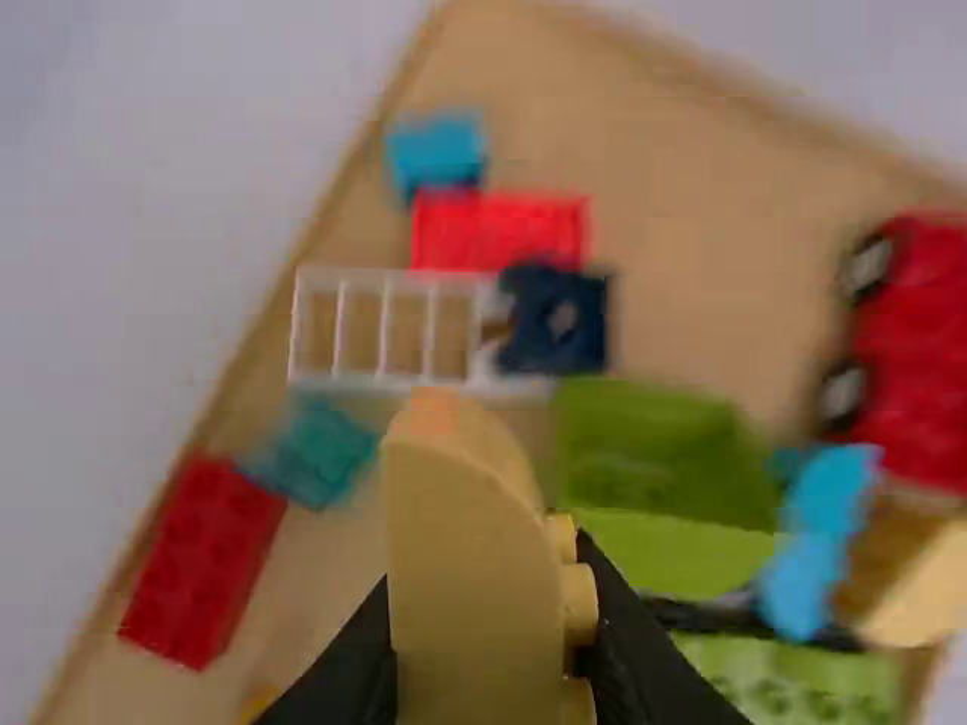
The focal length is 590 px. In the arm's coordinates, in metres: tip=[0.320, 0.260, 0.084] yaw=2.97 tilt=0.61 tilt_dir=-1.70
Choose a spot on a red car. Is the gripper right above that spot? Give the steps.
Red car: at (895, 396)
Spot straight below the gripper: (499, 582)
Error right in the picture ≈ 0.122 m
Error up in the picture ≈ 0.037 m
Picture right, in the arm's axes = (cos(yaw), sin(yaw)) = (cos(2.97), sin(2.97)) = (-0.985, 0.171)
Picture up, in the arm's axes = (-sin(yaw), cos(yaw)) = (-0.171, -0.985)
Move = error right · picture right + error up · picture up = 0.122 · (-0.985, 0.171) + 0.037 · (-0.171, -0.985) = (-0.126, -0.016) m
New position = tip + move = (0.320, 0.260) + (-0.126, -0.016) = (0.194, 0.244) m
Length of the move = √((-0.126)² + (-0.016)²) = 0.127 m
Lined up (within 0.02 m)? 0.127 ≥ 0.02, so no
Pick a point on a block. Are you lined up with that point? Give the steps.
Block: at (219, 520)
Spot straight below the gripper: (499, 582)
Error right in the picture ≈ -0.090 m
Error up in the picture ≈ 0.001 m
Picture right, in the arm's axes = (cos(yaw), sin(yaw)) = (cos(2.97), sin(2.97)) = (-0.985, 0.171)
Picture up, in the arm's axes = (-sin(yaw), cos(yaw)) = (-0.171, -0.985)
Move = error right · picture right + error up · picture up = -0.090 · (-0.985, 0.171) + 0.001 · (-0.171, -0.985) = (0.088, -0.016) m
New position = tip + move = (0.320, 0.260) + (0.088, -0.016) = (0.408, 0.244) m
Length of the move = √(0.088² + (-0.016)²) = 0.089 m
Lined up (within 0.02 m)? 0.089 ≥ 0.02, so no
